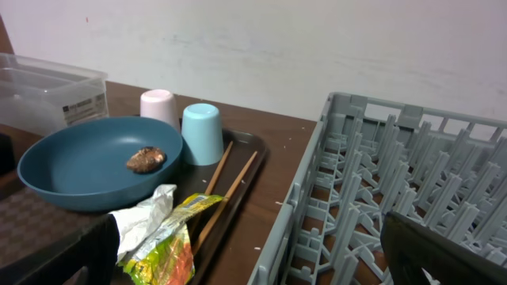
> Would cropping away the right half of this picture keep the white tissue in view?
yes
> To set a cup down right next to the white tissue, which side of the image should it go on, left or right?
left
